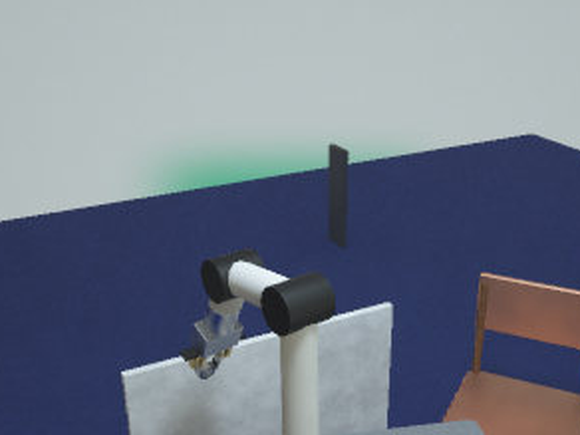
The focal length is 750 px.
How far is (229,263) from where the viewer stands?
1.25 metres

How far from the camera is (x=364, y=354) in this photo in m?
1.79

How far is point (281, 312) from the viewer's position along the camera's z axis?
107.7 cm

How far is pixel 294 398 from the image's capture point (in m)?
1.14

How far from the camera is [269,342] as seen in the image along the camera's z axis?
1657 millimetres

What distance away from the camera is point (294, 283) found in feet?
3.58
